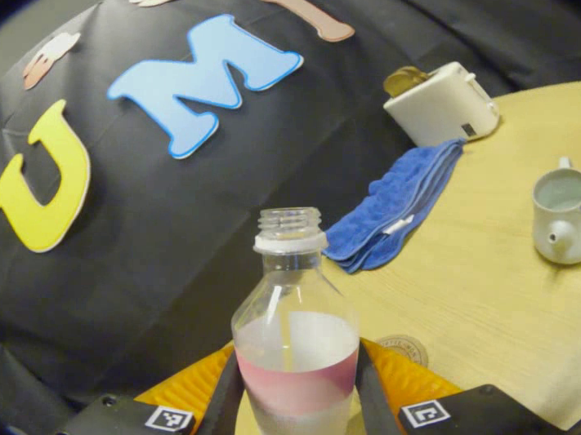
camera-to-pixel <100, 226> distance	470 mm.
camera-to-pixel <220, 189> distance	521 mm.
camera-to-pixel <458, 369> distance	163 mm.
